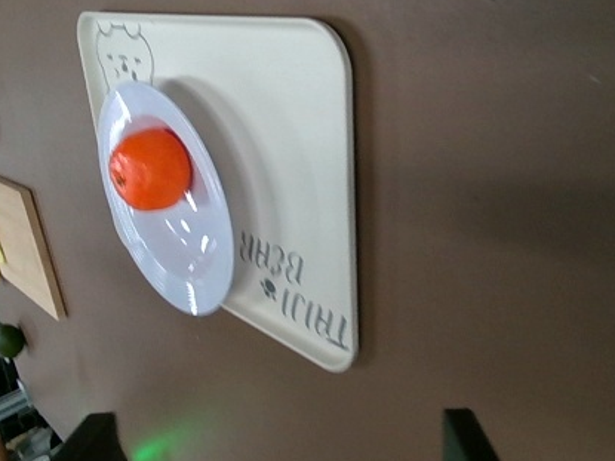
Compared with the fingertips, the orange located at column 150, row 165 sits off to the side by 13 centimetres to the left.
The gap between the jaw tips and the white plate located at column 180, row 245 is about 44 centimetres.
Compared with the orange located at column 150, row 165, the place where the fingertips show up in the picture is lower.
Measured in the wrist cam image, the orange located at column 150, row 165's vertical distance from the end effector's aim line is 6 centimetres up.
